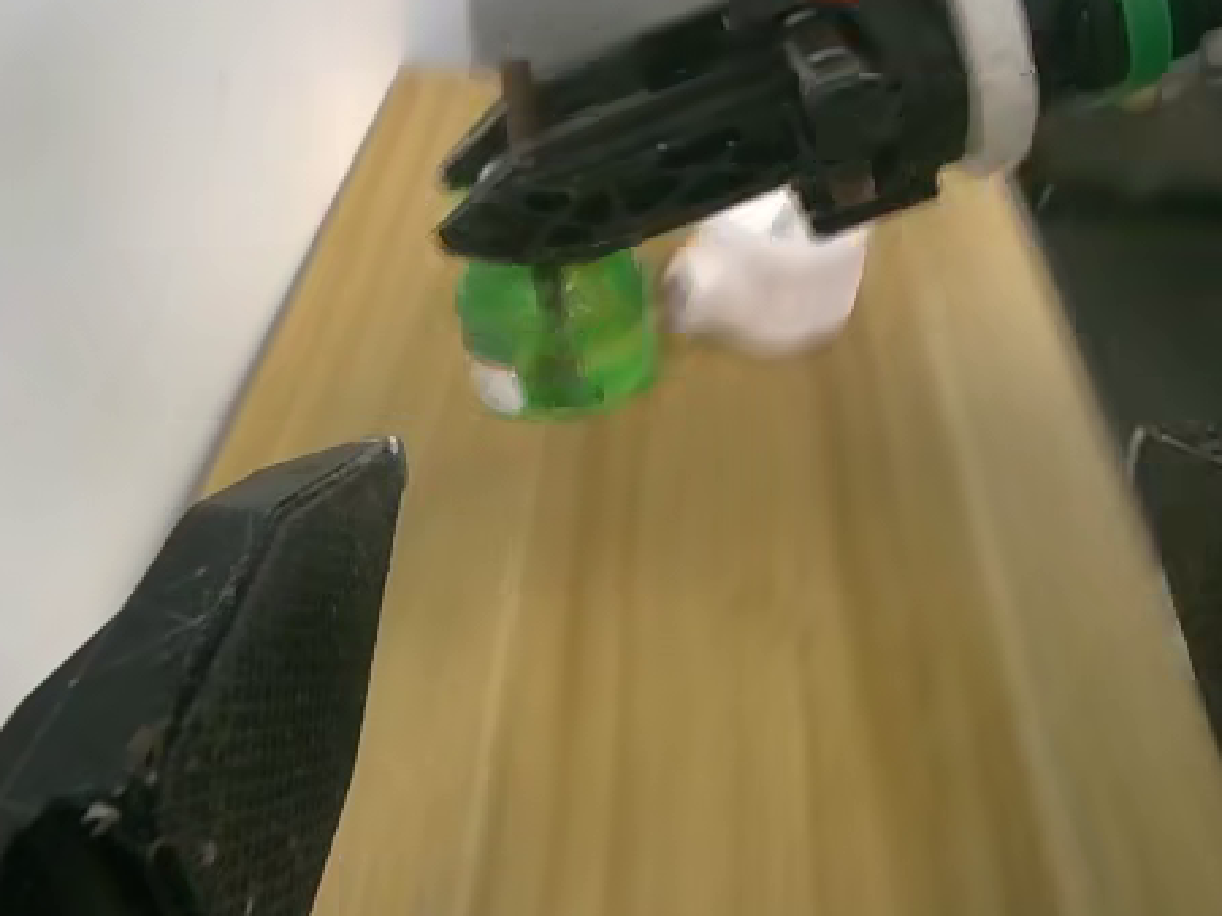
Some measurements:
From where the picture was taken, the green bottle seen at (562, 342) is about 9.3 in away.
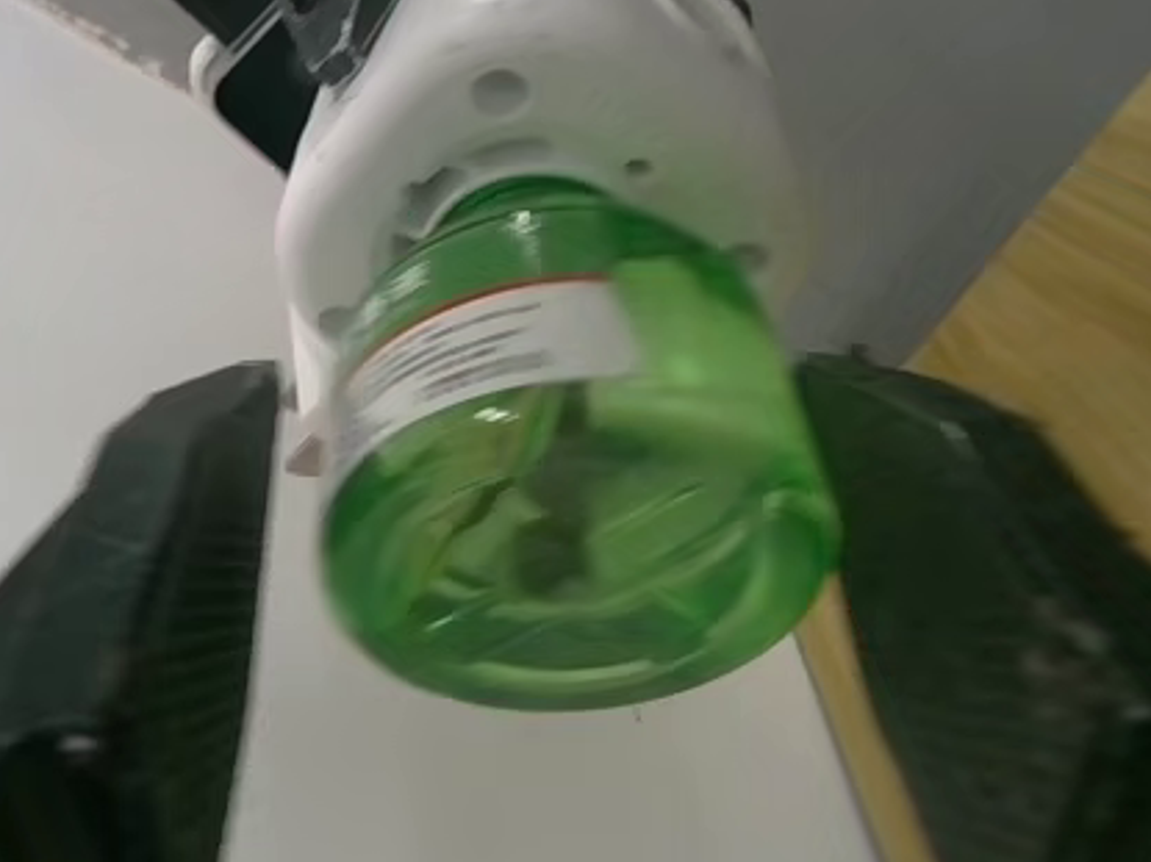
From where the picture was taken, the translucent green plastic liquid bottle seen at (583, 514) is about 3.6 in away.
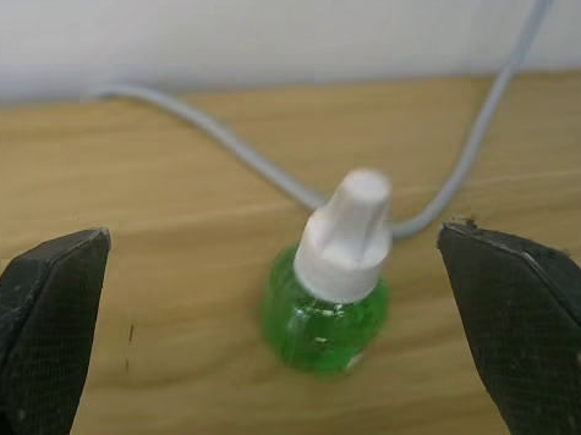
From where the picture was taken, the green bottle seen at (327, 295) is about 5.9 in away.
